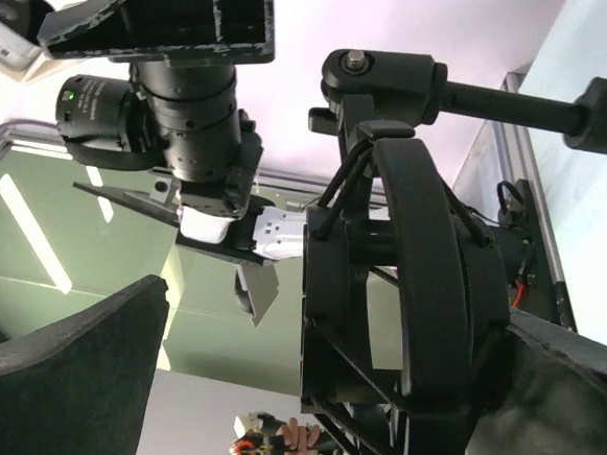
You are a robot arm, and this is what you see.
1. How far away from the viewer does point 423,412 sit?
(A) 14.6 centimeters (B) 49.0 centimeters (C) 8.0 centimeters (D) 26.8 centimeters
(C) 8.0 centimeters
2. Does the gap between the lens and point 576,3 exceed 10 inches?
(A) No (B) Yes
(B) Yes
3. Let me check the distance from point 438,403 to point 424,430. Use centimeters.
0.5 centimeters
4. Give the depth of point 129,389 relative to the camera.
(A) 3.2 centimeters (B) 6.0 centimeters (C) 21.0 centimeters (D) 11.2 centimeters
(D) 11.2 centimeters
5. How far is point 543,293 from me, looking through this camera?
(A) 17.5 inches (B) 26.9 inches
(A) 17.5 inches
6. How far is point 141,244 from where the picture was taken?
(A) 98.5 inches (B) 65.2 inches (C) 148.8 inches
(B) 65.2 inches
